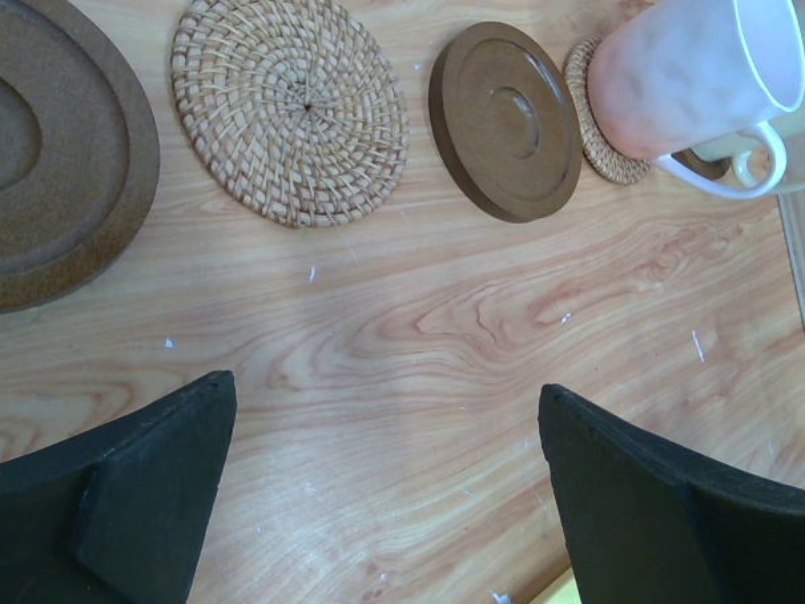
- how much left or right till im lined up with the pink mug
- 16.0 centimeters right
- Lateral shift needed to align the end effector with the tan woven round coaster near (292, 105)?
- 4.2 centimeters left
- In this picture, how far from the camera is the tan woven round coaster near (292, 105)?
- ~21.5 centimeters
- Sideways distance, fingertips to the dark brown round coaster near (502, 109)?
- 6.0 centimeters right
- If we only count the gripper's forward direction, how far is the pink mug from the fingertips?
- ~19.9 centimeters
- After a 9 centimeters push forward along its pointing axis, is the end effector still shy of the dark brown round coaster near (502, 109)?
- Yes
